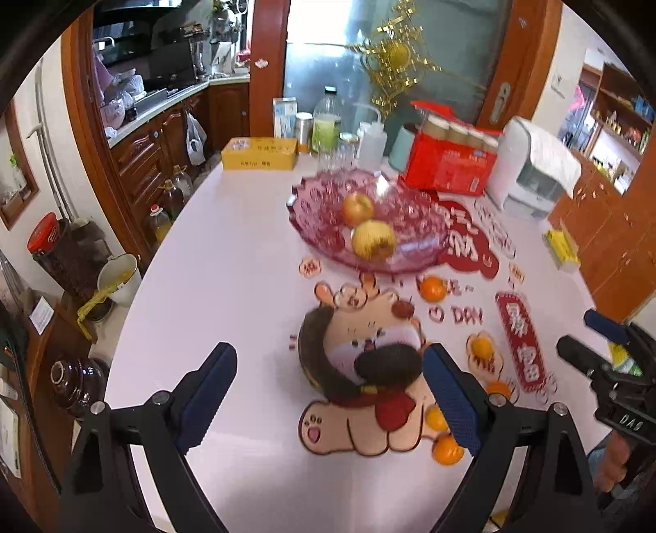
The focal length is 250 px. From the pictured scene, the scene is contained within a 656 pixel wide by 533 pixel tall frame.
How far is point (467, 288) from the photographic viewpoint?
0.417 m

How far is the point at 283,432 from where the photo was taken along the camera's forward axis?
0.251 meters

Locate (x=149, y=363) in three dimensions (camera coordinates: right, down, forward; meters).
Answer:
(-0.243, 0.117, 0.270)

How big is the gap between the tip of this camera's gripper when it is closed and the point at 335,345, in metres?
0.205

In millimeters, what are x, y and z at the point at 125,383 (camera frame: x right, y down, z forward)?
(-278, 146, 243)

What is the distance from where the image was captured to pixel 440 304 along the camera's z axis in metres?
0.387

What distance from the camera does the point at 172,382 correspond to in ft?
0.862

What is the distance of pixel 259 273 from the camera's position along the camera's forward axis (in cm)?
38.3

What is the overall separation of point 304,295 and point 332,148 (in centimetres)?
43.3

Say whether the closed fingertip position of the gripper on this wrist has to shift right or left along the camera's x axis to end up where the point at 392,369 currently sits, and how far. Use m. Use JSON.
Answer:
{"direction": "right", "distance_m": 0.077}

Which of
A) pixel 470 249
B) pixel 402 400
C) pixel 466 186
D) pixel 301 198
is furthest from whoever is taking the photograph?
pixel 466 186

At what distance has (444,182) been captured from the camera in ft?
1.890

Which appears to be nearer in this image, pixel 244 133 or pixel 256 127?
pixel 256 127

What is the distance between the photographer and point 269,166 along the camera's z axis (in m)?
0.563

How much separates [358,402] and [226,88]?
224.3cm

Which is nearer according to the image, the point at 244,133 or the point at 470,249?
the point at 470,249

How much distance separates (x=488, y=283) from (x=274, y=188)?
0.495 metres

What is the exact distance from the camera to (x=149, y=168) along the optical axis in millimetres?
1090

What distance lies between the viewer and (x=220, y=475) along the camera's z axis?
0.205m

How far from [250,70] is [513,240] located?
851mm

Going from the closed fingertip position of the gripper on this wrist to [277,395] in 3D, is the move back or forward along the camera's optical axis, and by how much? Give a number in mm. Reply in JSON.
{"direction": "forward", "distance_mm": 147}

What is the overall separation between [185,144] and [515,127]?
1.879 metres

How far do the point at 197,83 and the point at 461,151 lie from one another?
206.0cm

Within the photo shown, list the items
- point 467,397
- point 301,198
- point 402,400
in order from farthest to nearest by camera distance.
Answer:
point 301,198 → point 402,400 → point 467,397

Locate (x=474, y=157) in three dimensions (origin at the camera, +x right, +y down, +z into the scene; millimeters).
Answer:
(390, -318, 526)

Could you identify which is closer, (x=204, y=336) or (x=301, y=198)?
(x=204, y=336)

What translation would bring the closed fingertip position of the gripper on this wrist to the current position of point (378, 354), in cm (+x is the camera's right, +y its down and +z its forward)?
(6.2, 5.6, 15.3)
